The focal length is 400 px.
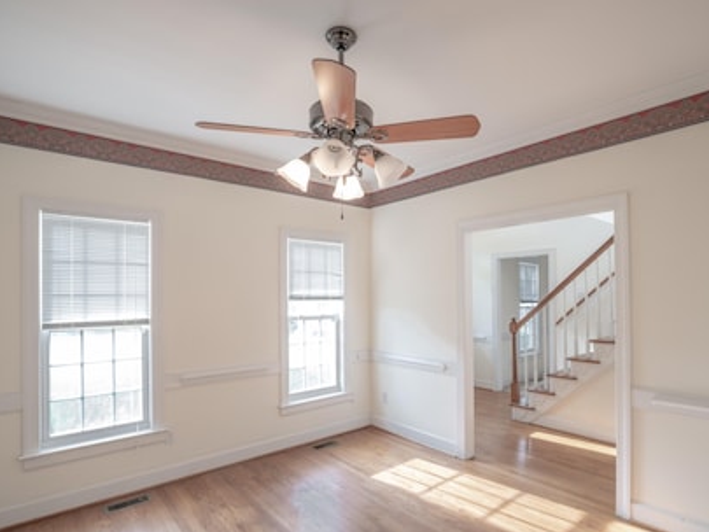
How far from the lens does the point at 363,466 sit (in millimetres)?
3545

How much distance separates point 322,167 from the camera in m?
2.07

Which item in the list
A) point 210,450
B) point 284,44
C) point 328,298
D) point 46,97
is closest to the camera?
point 284,44

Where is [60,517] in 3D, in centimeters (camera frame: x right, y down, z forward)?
(-205, 178, 283)

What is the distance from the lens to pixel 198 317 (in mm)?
3573

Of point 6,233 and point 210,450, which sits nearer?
point 6,233

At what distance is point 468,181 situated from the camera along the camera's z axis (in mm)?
3754

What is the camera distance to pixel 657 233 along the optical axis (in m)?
2.56

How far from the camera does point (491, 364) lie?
253 inches

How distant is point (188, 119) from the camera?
3106 millimetres

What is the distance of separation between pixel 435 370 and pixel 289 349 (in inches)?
59.0

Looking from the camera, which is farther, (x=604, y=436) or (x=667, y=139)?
(x=604, y=436)

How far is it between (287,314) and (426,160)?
204cm

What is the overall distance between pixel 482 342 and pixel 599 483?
3566 millimetres

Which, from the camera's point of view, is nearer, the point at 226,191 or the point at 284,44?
the point at 284,44

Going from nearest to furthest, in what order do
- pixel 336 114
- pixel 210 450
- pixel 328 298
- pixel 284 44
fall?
1. pixel 336 114
2. pixel 284 44
3. pixel 210 450
4. pixel 328 298

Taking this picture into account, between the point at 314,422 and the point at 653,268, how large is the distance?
3.35 m

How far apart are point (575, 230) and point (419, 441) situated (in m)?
3.84

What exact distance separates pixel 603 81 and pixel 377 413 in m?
3.81

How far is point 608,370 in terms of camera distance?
4.20 m

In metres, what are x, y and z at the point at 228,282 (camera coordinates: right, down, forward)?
(-1.13, 0.17, 3.75)

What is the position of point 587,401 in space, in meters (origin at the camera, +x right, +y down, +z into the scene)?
(2.64, 1.54, 4.29)

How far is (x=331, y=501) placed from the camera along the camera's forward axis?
2937 millimetres
